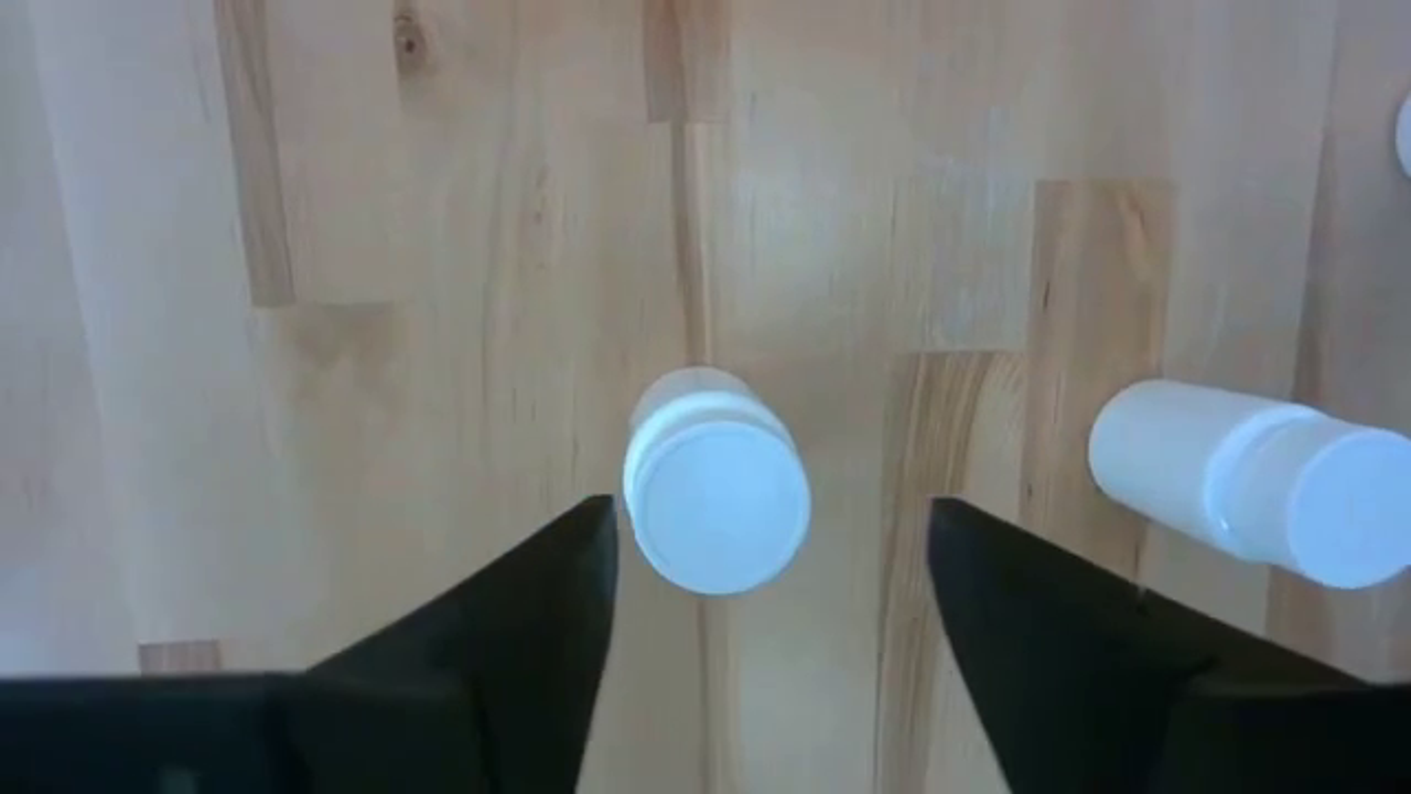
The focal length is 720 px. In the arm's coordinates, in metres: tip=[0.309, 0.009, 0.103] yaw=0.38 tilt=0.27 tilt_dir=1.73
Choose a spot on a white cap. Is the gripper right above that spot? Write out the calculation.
White cap: at (717, 506)
Where the gripper would land: (753, 487)
Gap right in the picture ~ -0.008 m
Gap up in the picture ~ -0.003 m
Picture right, in the arm's axes = (cos(yaw), sin(yaw)) = (cos(0.38), sin(0.38)) = (0.929, 0.371)
Picture up, in the arm's axes = (-sin(yaw), cos(yaw)) = (-0.371, 0.929)
Move = gap right * picture right + gap up * picture up = -0.008 * (0.929, 0.371) + (-0.003) * (-0.371, 0.929) = (-0.006, -0.006) m
Target = tip + move = (0.309, 0.009) + (-0.006, -0.006) = (0.303, 0.003) m
Length of the move = sqrt((-0.006)**2 + (-0.006)**2) = 0.008 m
Lined up (within 0.02 m)? 0.008 < 0.02, so yes
